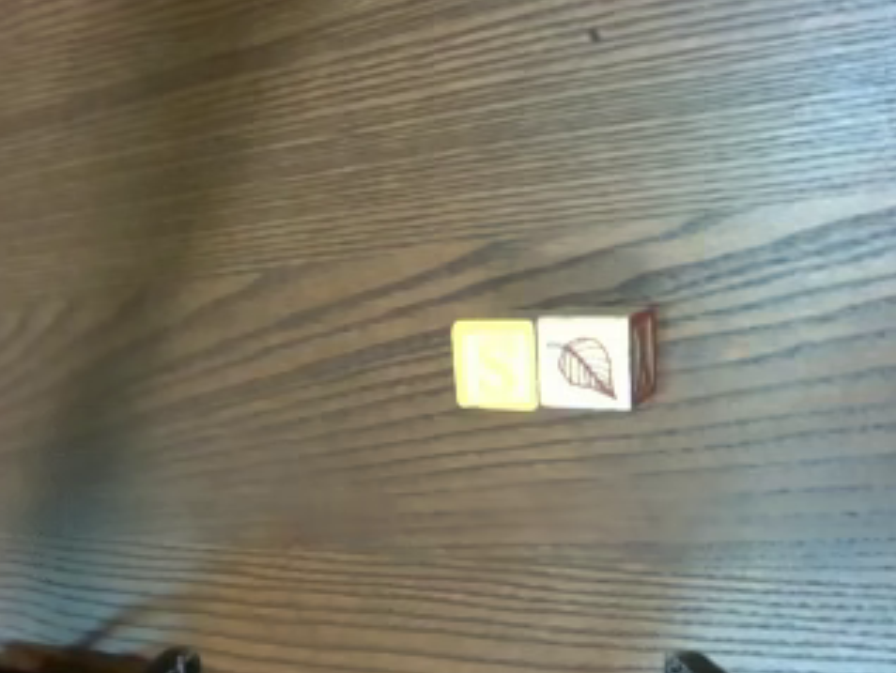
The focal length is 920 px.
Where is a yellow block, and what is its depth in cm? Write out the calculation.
Location: (494, 342)
Edges: (494, 322), (494, 409)
Span in pixels = 409 - 322 = 87 px
Physical span ~ 2.9 cm
Distance from the camera = focal length * physical span / span in pixels = 920 * 2.9 / 87 = 30.7 cm
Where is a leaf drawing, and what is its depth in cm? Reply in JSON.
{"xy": [587, 367], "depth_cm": 28.8}
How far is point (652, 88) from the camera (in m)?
0.294
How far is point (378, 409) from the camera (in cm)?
36.7
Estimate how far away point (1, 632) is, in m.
0.519
